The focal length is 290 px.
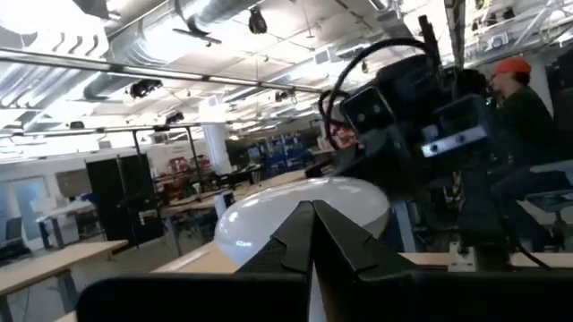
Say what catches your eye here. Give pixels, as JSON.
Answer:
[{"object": "orange cap", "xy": [515, 66]}]

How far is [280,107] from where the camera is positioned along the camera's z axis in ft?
18.86

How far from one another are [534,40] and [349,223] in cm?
637.6

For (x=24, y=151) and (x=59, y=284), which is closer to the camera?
(x=59, y=284)

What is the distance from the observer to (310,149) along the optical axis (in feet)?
17.18

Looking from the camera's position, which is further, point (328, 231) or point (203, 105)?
point (203, 105)

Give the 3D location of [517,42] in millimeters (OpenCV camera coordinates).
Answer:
(3787, -1996, 4734)

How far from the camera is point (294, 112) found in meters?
5.79

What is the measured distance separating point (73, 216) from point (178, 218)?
1.93 m

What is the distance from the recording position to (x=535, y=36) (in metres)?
4.63

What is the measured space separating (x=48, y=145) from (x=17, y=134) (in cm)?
37.5

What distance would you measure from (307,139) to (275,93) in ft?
3.75

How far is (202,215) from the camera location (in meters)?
3.30

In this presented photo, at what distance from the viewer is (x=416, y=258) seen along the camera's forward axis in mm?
709

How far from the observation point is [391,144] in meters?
0.23

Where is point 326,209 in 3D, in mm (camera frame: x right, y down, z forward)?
(12, 15, 94)

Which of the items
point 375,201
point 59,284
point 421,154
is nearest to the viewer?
point 375,201

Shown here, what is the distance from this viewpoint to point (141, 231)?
132.32 inches
